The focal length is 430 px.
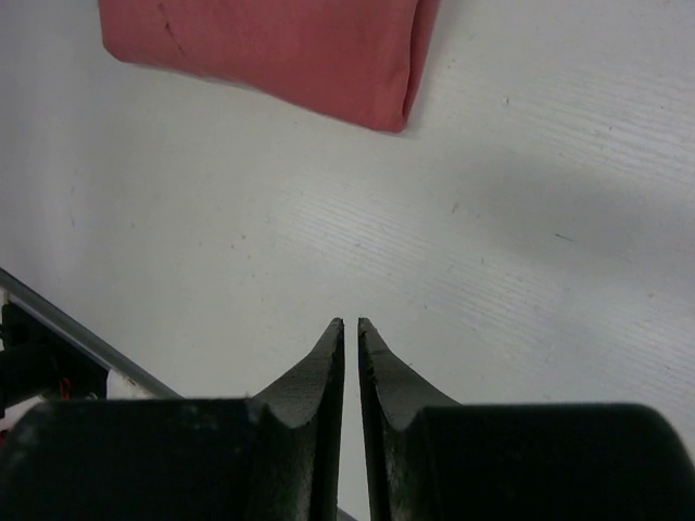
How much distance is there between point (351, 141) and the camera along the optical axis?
0.923 ft

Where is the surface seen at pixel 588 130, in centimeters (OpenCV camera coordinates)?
(12.0, -7.1, 22.0)

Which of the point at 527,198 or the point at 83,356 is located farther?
the point at 83,356

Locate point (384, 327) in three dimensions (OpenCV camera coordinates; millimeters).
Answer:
(20, 42, 299)

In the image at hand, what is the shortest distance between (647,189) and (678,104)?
41 mm

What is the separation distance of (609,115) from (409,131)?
0.107m

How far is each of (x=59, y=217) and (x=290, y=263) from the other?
0.988 feet

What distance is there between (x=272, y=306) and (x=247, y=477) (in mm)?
307

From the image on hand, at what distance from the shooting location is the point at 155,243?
0.390 m

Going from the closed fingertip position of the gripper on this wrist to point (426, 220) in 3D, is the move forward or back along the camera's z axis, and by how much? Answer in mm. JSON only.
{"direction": "forward", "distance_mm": 120}

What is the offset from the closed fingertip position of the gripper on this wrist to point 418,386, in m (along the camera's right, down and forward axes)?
(0.014, 0.007, -0.061)

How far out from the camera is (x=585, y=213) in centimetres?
22.8

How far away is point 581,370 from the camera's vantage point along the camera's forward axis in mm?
246

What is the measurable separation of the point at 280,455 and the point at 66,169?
493 mm

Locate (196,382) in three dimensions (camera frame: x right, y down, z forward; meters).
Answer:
(-0.153, 0.110, 0.405)

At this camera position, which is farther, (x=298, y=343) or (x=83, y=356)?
(x=83, y=356)

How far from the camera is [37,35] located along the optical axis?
40.6 centimetres

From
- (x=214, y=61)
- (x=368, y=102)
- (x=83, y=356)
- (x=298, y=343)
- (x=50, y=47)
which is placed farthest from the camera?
(x=83, y=356)

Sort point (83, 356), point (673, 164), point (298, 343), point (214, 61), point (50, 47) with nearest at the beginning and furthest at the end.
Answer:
1. point (673, 164)
2. point (214, 61)
3. point (298, 343)
4. point (50, 47)
5. point (83, 356)

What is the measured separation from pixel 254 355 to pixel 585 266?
0.852 ft

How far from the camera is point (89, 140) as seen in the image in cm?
40.3

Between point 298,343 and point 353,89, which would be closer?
point 353,89

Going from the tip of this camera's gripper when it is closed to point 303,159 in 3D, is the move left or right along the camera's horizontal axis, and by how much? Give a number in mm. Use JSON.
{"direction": "left", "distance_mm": 36}

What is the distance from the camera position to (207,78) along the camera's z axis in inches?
12.76

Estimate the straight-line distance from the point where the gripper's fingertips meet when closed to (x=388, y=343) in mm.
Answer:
157

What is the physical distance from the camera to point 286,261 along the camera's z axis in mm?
326

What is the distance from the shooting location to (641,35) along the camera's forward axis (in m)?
0.202
